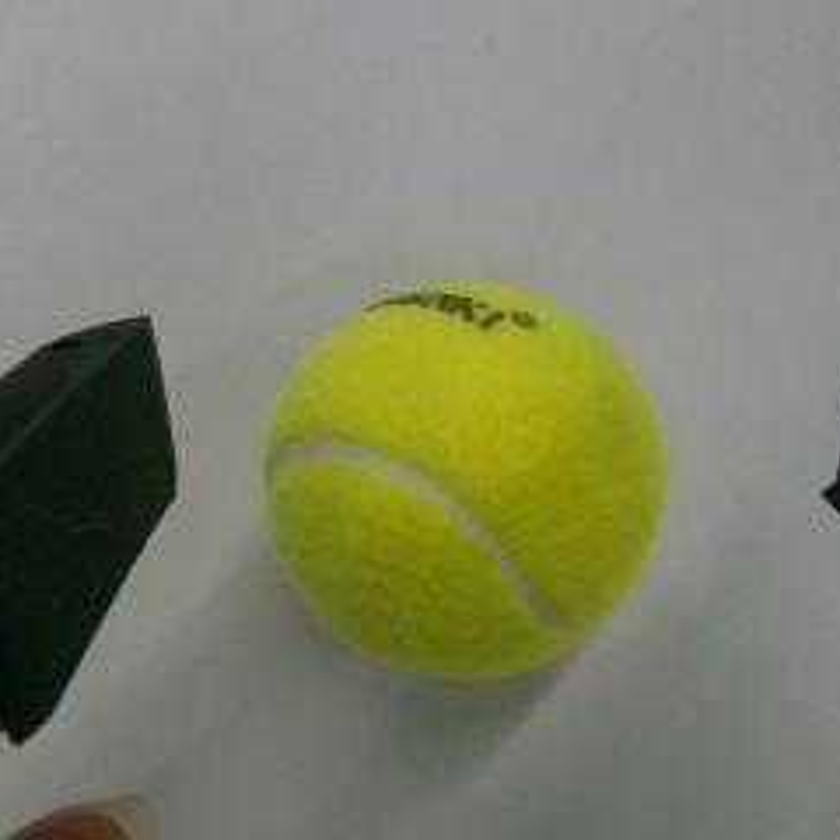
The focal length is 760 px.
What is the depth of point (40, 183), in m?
0.171
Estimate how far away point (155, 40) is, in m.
0.187
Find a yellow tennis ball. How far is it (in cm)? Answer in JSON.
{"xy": [470, 477], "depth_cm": 9.9}
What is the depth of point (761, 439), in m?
0.173
